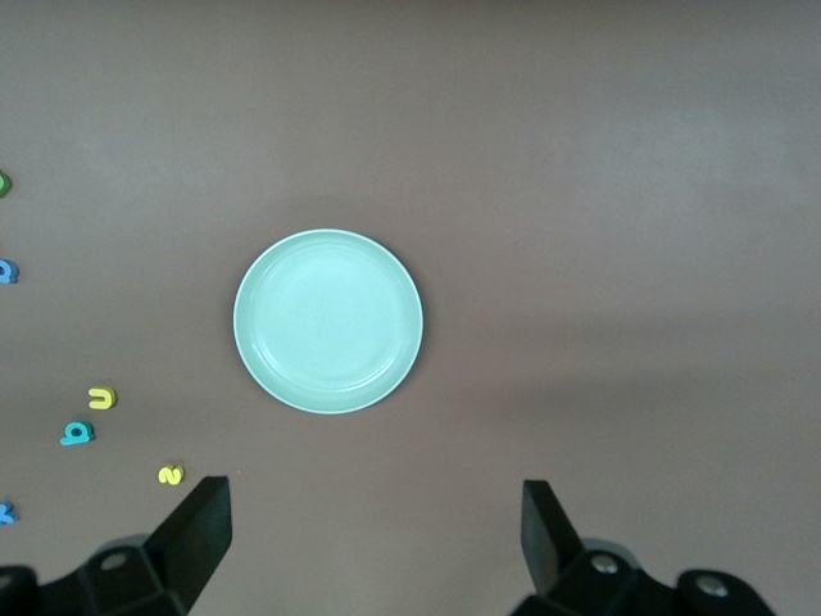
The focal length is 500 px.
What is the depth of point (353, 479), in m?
0.579
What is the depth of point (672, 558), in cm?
60.7
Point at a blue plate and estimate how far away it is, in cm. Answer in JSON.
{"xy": [329, 307], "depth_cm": 54.1}
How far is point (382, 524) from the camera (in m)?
0.590
